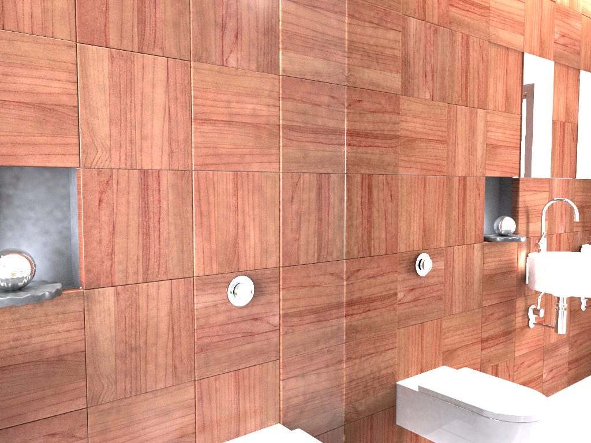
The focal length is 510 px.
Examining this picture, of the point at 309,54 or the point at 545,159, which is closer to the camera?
the point at 545,159

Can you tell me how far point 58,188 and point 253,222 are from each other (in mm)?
578

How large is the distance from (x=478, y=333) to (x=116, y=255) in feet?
3.41

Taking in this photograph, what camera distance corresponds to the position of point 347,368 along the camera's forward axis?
1915 millimetres

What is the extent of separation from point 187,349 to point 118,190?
0.52 meters

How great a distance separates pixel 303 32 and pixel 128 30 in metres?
0.60

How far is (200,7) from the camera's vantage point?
1497 mm

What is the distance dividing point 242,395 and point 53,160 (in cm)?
92

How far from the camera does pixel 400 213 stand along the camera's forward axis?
1.68 meters

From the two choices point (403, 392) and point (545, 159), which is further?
point (403, 392)

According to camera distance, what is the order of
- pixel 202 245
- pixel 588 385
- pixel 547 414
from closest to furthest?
pixel 588 385 → pixel 547 414 → pixel 202 245

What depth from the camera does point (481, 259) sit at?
4.78 ft

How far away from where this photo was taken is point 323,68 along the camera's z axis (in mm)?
1787

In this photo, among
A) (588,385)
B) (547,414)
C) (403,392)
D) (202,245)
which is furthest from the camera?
(403,392)

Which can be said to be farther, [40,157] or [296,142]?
[296,142]

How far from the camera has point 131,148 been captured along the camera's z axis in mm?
1399

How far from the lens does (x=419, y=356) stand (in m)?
1.64

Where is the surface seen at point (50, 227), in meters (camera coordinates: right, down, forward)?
(-0.67, 0.02, 1.39)

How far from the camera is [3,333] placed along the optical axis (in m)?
1.23

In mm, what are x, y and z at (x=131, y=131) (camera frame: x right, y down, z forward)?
(-447, -246, 1397)

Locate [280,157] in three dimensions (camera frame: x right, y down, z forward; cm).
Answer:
(-5, -21, 170)

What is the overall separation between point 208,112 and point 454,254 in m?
0.85

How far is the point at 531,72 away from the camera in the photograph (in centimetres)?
132
